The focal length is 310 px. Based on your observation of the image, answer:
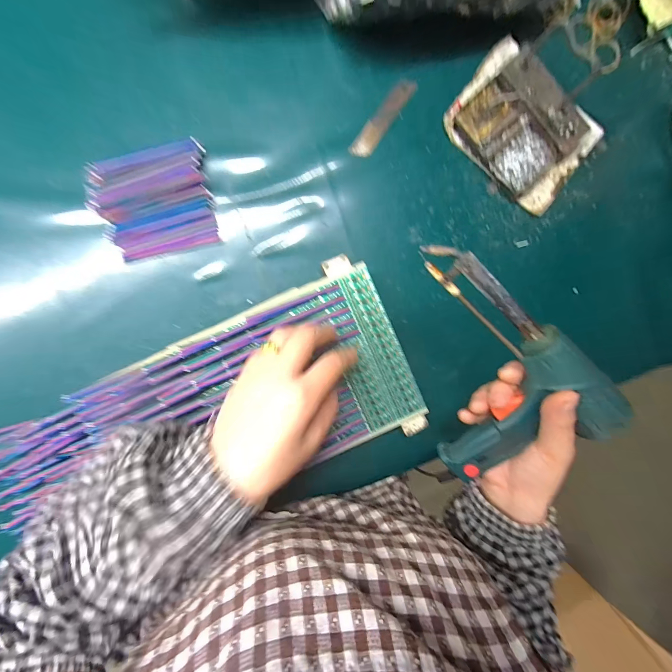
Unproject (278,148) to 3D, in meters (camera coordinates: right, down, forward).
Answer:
(-0.059, -0.192, 0.319)

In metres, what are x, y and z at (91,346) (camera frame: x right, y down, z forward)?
(-0.238, 0.011, 0.303)

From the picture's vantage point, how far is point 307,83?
316 millimetres

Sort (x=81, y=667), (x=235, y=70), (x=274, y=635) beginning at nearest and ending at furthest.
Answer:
1. (x=274, y=635)
2. (x=81, y=667)
3. (x=235, y=70)

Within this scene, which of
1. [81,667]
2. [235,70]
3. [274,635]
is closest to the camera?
[274,635]

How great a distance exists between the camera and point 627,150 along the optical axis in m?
0.35

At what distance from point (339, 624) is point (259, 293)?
267 mm

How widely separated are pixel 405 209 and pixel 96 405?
1.177 feet

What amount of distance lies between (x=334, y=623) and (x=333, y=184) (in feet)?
1.16

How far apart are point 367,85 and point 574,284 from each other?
31.4 cm

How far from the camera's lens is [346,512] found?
0.28m

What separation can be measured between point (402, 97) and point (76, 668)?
1.779 feet

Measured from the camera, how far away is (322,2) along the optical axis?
0.980 ft

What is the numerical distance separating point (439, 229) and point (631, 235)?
222mm

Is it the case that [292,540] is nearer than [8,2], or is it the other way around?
[292,540]

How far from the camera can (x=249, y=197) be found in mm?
319

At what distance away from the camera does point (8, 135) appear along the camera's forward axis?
0.979ft

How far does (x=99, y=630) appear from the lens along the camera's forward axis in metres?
0.22

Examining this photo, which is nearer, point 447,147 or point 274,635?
point 274,635

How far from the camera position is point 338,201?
329mm

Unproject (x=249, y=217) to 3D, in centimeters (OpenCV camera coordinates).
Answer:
(-8.9, -12.1, 32.0)

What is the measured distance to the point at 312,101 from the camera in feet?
1.05

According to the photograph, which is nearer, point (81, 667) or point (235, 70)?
point (81, 667)
